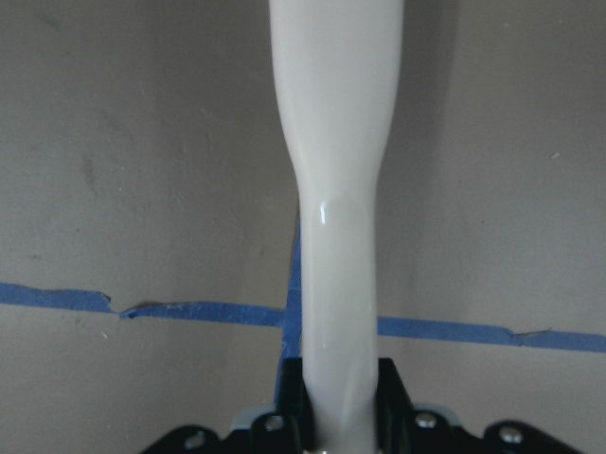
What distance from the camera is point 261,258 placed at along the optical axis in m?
0.196

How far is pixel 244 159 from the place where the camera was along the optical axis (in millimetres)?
183

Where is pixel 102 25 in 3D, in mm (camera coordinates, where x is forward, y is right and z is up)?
(166, -78, 76)

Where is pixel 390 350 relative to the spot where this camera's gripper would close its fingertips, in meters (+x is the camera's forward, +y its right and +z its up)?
(0.054, 0.029, -0.002)

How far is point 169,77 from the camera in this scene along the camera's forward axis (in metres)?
0.173

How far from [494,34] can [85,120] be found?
0.168 meters

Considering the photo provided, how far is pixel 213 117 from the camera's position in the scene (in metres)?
0.178

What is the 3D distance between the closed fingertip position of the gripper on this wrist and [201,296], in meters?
0.076

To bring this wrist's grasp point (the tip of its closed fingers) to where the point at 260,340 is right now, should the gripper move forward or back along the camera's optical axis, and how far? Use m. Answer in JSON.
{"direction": "forward", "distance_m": 0.048}

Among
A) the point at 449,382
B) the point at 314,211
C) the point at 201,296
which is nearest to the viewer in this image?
the point at 314,211

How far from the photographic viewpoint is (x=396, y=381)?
0.453ft

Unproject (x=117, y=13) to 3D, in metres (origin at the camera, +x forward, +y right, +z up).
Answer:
(0.165, -0.072, 0.080)

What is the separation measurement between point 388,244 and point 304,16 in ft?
0.361

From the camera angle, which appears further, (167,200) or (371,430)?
(167,200)

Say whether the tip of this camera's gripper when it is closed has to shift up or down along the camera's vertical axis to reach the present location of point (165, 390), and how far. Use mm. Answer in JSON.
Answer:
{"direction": "down", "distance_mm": 20}

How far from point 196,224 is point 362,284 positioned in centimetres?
9.1

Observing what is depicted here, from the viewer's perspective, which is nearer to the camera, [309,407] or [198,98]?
[309,407]

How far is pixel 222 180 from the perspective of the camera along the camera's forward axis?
185 mm

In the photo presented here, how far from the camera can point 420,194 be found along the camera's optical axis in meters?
0.193

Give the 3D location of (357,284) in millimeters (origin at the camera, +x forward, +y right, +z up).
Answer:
(128, 14, -18)

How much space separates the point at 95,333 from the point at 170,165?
87 mm

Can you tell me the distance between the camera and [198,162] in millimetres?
183

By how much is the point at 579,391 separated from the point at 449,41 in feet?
0.625

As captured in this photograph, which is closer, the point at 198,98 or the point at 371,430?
the point at 371,430

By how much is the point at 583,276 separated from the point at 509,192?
0.060 metres

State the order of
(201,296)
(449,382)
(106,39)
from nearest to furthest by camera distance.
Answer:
(106,39), (201,296), (449,382)

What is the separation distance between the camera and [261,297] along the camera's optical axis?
201mm
